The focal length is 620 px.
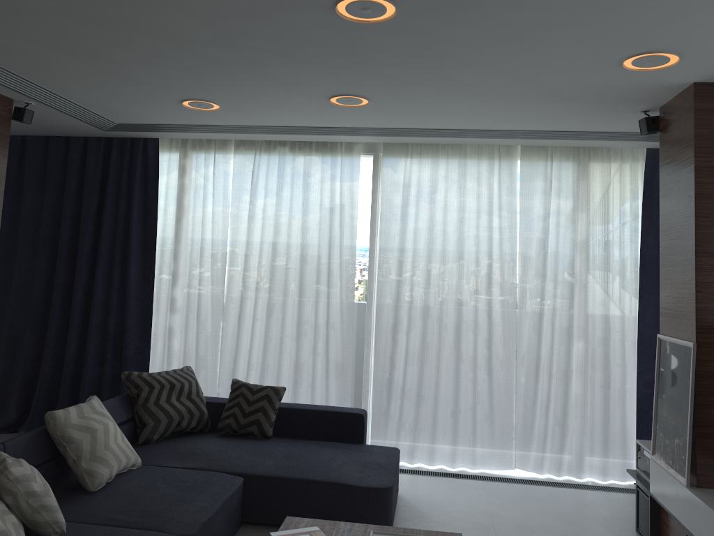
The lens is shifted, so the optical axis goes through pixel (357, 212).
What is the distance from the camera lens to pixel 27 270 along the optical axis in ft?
17.6

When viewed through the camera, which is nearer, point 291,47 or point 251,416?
point 291,47

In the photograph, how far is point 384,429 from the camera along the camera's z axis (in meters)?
4.85

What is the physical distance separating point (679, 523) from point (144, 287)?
414cm

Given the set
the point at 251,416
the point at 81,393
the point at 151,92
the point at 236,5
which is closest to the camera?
the point at 236,5

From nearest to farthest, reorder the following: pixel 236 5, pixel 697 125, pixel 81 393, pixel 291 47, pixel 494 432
pixel 236 5
pixel 291 47
pixel 697 125
pixel 494 432
pixel 81 393

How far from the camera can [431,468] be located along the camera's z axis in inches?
188

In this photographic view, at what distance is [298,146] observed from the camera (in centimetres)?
528

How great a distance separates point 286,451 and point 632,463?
2.67m

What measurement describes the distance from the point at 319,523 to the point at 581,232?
3.11m

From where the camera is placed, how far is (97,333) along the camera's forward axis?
5217 mm

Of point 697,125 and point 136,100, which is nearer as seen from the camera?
point 697,125

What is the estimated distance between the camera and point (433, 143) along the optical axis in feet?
16.4

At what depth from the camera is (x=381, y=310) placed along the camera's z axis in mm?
4965

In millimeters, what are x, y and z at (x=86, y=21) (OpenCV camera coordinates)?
(-1228, -870, 2799)

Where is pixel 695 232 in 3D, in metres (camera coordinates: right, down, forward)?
(1.73, 0.10, 3.15)

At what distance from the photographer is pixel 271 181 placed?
5279mm

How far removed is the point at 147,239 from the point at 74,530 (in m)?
2.90

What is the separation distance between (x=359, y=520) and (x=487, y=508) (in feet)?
3.36

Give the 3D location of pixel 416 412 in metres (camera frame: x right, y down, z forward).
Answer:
(0.47, 1.56, 4.83)

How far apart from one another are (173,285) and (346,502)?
2516 millimetres

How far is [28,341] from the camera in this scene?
5257 millimetres

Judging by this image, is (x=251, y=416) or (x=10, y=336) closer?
(x=251, y=416)
